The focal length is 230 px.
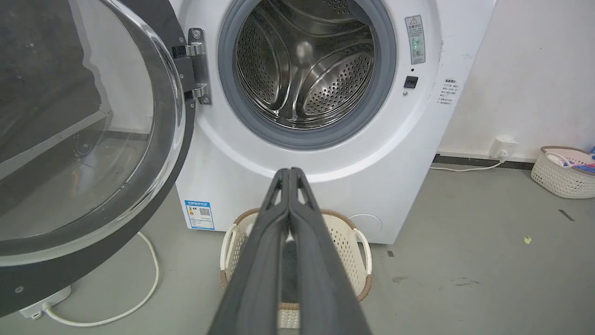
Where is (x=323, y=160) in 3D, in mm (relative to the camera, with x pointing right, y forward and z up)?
(65, 531, 5)

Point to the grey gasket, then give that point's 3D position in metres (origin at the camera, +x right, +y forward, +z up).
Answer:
(386, 70), at (0.169, 0.422, 0.174)

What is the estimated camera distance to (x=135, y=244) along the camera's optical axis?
2.079 ft

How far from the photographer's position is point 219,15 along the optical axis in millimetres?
389

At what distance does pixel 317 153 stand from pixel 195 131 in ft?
0.89

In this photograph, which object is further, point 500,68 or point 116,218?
point 500,68

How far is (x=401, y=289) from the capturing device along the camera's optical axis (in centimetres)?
57.9

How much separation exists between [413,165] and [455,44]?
0.25 meters

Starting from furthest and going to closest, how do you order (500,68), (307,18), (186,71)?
(500,68), (307,18), (186,71)

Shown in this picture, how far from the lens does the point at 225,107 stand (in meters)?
0.48

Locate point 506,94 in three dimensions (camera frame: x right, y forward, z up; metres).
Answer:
(0.898, 0.928, 0.294)

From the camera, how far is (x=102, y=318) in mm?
475

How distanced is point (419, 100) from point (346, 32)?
331 mm

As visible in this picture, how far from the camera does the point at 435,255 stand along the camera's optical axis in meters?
0.67

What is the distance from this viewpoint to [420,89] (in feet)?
1.44

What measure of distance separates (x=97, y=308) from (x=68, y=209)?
37.3 cm

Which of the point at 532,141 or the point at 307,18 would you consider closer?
the point at 307,18

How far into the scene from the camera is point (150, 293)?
0.52m
